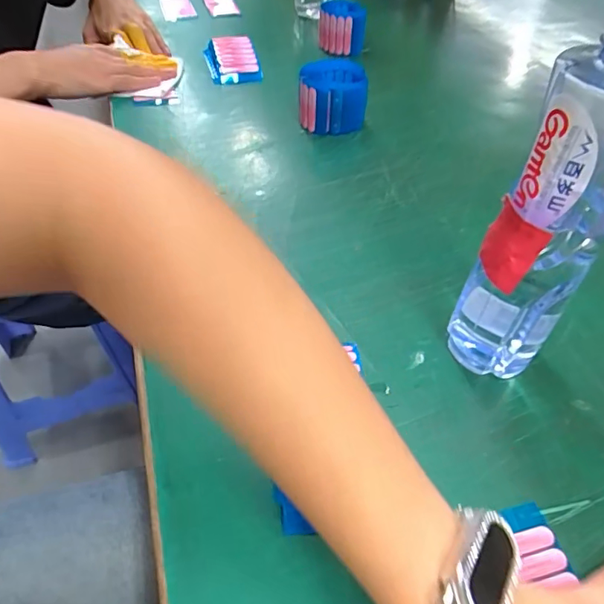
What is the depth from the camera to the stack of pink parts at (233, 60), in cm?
65.8
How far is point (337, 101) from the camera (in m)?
0.530
